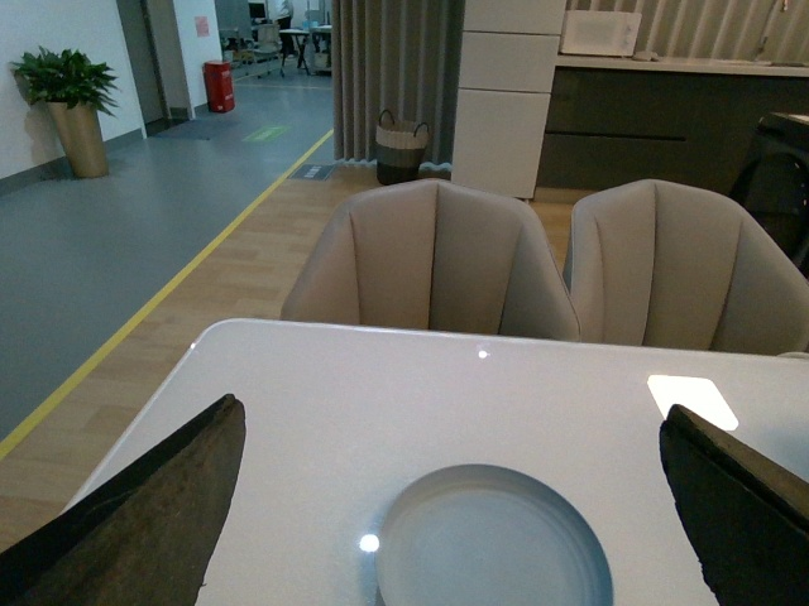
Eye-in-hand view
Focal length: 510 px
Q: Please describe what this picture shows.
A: The picture shows a glossy white table with a round plate on it, two padded chairs behind it, and an indoor space with cabinets, a curtain and a potted plant in the background.
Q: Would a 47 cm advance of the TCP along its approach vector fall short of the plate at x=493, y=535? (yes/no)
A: No.
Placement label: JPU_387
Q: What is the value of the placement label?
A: The placement label is JPU_387.
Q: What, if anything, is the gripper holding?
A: The gripper is not holding anything.
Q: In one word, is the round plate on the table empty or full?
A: Empty
